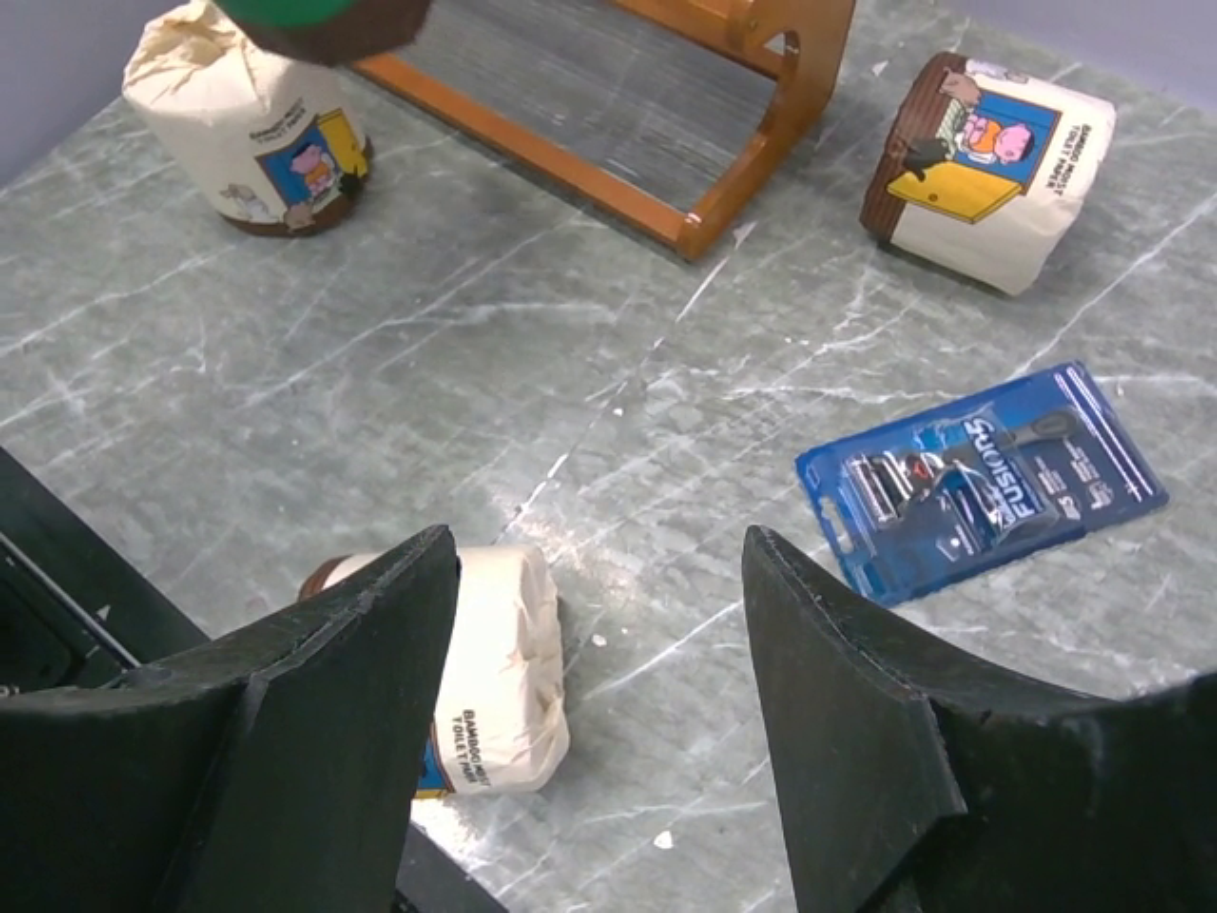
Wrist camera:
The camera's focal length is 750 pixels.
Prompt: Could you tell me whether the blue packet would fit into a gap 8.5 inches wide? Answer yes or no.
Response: yes

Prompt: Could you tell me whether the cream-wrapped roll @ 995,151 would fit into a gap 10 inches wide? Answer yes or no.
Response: yes

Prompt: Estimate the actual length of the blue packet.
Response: 7.7 inches

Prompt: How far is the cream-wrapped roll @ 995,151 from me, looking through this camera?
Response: 16.4 inches

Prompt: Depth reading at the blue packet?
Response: 17.0 inches

